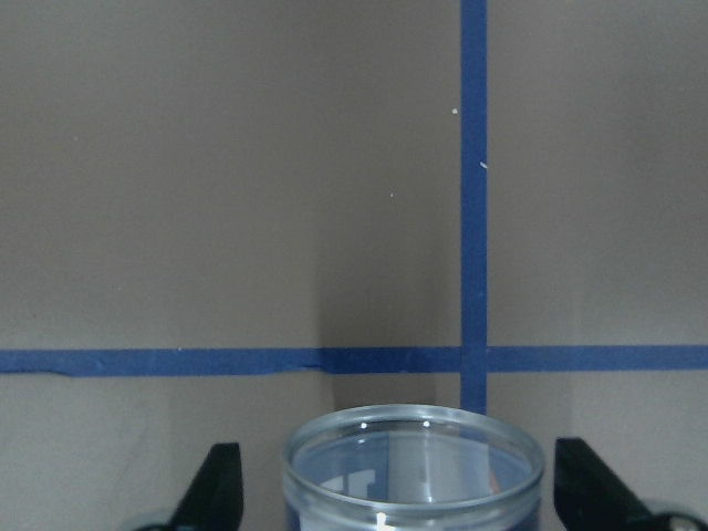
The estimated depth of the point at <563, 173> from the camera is 196 millimeters.
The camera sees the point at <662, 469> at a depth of 201 millimeters.
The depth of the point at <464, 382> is 194 millimeters.
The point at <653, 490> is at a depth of 201 millimeters.
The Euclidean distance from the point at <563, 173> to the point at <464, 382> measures 88 millimeters.
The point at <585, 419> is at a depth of 198 millimeters.
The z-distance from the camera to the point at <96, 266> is 183 millimeters.
